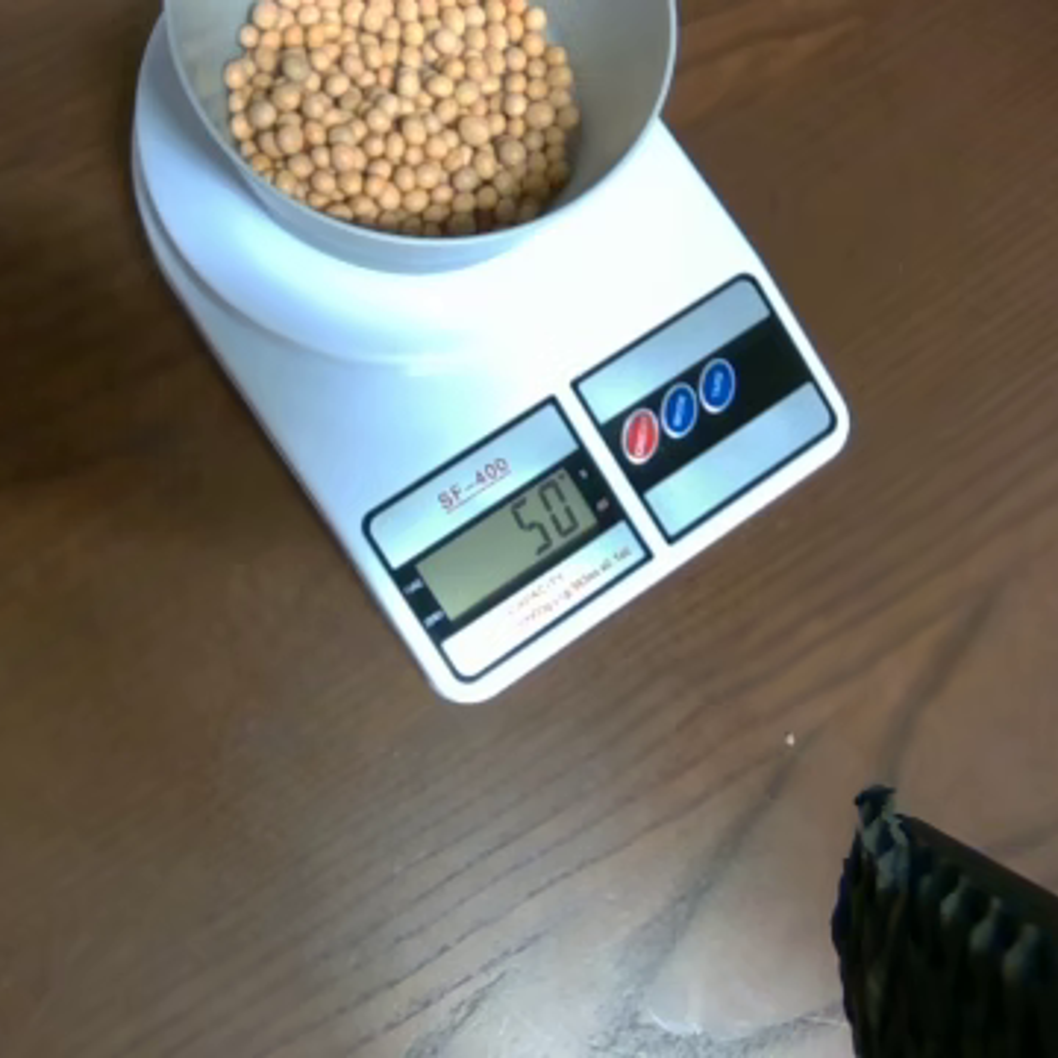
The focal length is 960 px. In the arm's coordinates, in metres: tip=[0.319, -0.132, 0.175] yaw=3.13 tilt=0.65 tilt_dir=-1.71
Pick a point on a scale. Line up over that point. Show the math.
Scale: at (542, 412)
Going straight down, the gripper lands at: (334, 765)
Error right in the image ≈ 0.056 m
Error up in the image ≈ 0.100 m
Image right, in the arm's axes = (cos(yaw), sin(yaw)) = (cos(3.13), sin(3.13)) = (-1.000, 0.012)
Image up, in the arm's axes = (-sin(yaw), cos(yaw)) = (-0.012, -1.000)
Move = error right * image right + error up * image up = 0.056 * (-1.000, 0.012) + 0.100 * (-0.012, -1.000) = (-0.057, -0.099) m
Target = tip + move = (0.319, -0.132) + (-0.057, -0.099) = (0.262, -0.231) m
Distance to move = sqrt((-0.057)^2 + (-0.099)^2) = 0.114 m
Lined up before the move (within 0.02 m)? 0.114 >= 0.02, so no
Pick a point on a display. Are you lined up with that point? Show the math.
Display: at (542, 524)
Going straight down, the gripper lands at: (334, 765)
Error right in the image ≈ 0.056 m
Error up in the image ≈ 0.068 m
Image right, in the arm's axes = (cos(yaw), sin(yaw)) = (cos(3.13), sin(3.13)) = (-1.000, 0.012)
Image up, in the arm's axes = (-sin(yaw), cos(yaw)) = (-0.012, -1.000)
Move = error right * image right + error up * image up = 0.056 * (-1.000, 0.012) + 0.068 * (-0.012, -1.000) = (-0.057, -0.067) m
Target = tip + move = (0.319, -0.132) + (-0.057, -0.067) = (0.262, -0.199) m
Distance to move = sqrt((-0.057)^2 + (-0.067)^2) = 0.088 m
Lined up (within 0.02 m)? 0.088 >= 0.02, so no
